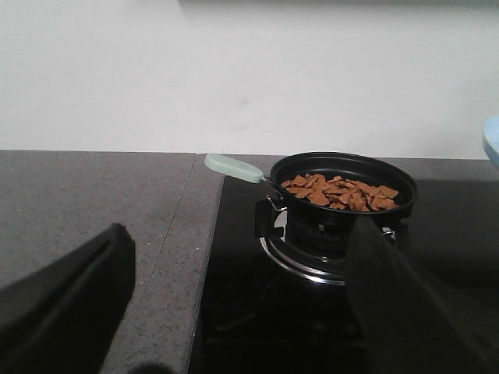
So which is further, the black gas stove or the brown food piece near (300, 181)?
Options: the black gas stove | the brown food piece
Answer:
the brown food piece
